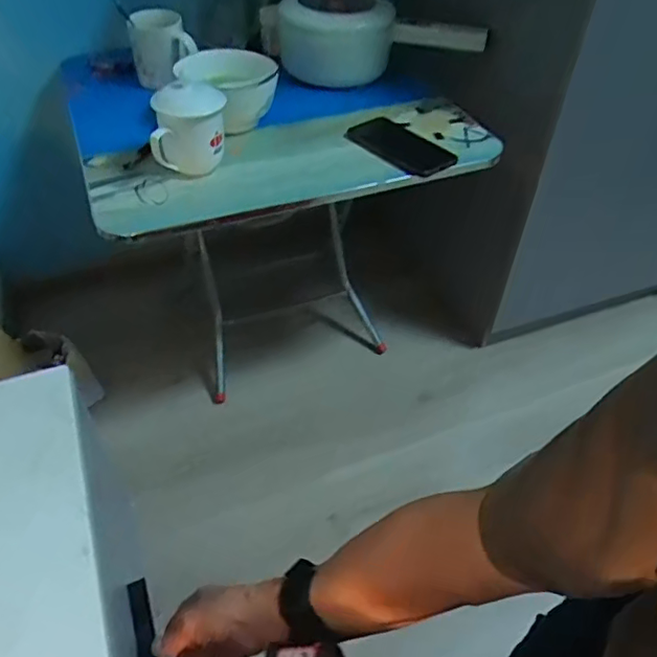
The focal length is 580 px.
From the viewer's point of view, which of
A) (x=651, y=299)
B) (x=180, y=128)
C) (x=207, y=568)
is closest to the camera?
(x=180, y=128)

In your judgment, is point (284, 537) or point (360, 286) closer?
point (284, 537)

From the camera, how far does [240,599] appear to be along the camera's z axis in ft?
1.768

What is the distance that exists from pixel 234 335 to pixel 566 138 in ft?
2.409

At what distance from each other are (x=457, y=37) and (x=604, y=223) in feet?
1.600

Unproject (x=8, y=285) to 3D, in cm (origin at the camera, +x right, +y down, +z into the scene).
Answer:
(-70.1, -9.5, 128.1)

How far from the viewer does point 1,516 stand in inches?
20.41

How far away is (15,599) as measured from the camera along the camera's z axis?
48.3cm

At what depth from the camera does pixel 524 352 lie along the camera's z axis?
1.317 meters

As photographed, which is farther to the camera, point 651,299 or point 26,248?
point 651,299

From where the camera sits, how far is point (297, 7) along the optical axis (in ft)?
3.184

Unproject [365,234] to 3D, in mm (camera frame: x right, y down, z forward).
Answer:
(83, -208, 1298)

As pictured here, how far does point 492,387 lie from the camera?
124.7 centimetres

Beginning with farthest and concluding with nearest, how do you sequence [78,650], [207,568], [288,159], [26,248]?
[26,248] → [207,568] → [288,159] → [78,650]

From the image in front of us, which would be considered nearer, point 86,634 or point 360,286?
point 86,634

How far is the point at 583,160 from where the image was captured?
1.011 metres

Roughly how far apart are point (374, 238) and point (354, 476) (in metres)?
0.528

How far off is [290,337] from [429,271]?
39.0 cm

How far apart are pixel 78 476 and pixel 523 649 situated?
0.424 metres

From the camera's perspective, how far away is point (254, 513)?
1.060 metres

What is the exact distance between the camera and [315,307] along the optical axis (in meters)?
1.364

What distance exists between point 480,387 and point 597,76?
25.47 inches

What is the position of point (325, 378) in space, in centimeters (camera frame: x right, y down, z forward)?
(-0.6, 11.0, 129.8)
